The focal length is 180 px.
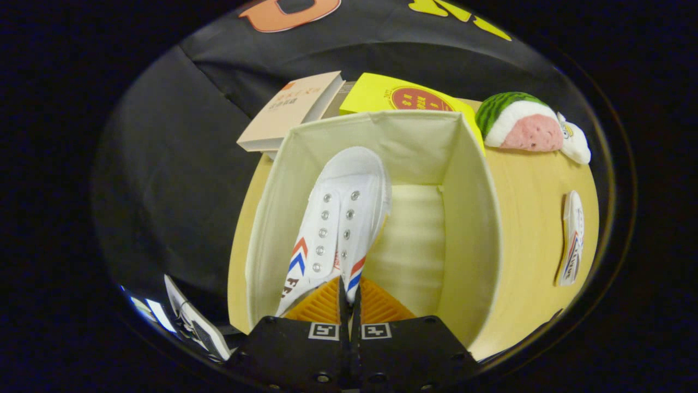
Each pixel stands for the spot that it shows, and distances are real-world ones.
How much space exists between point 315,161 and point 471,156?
0.606 ft

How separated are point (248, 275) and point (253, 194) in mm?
311

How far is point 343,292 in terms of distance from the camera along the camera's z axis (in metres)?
0.107

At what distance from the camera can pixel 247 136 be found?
0.939 feet

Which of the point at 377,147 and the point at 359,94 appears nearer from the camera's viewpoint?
the point at 377,147

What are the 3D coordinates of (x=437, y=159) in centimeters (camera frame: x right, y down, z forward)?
(10.3, -5.9, 19.6)

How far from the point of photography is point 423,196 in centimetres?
26.0

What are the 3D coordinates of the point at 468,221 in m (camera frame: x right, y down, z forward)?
(0.114, 0.025, 0.148)

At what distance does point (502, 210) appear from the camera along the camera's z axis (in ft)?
0.731

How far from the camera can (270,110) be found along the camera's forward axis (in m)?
0.308

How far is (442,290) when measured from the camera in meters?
0.198

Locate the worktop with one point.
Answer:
[531,218]

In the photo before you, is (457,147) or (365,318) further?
(457,147)

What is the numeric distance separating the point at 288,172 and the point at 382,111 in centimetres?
12.0

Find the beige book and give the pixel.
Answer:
(289, 112)

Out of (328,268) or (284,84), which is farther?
(284,84)

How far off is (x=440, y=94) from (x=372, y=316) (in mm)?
438

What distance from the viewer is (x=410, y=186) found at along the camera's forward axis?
27.3 centimetres

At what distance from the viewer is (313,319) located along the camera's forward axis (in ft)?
0.244

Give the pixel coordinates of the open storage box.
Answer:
(474, 229)
